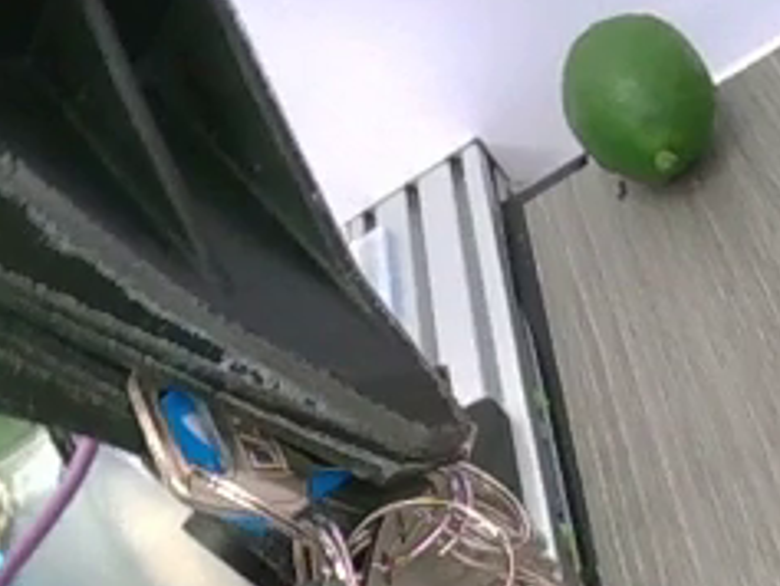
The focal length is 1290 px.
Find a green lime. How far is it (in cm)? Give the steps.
Pixel: (636, 90)
Endpoints: (640, 14), (640, 179)
Size in pixels = 179 - 14 = 165 px
True size ~ 7.2 cm
Distance = focal length * true size / size in pixels = 1290 * 7.2 / 165 = 56.3 cm
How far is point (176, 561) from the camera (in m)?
0.649
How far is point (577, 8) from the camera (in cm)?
65.7
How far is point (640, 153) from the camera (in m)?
0.555
